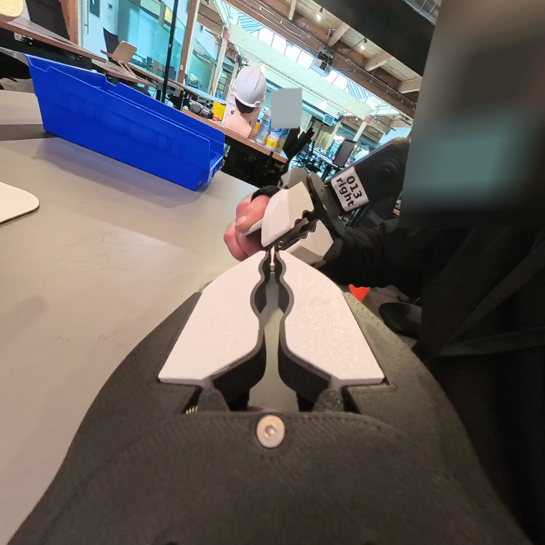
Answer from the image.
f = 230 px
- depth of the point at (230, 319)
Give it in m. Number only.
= 0.082
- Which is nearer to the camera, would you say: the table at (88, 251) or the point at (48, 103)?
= table at (88, 251)
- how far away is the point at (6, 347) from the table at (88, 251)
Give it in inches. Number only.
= 4.5
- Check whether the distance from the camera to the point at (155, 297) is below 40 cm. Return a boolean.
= true
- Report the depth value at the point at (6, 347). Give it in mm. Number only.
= 142
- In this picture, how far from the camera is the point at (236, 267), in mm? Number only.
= 110
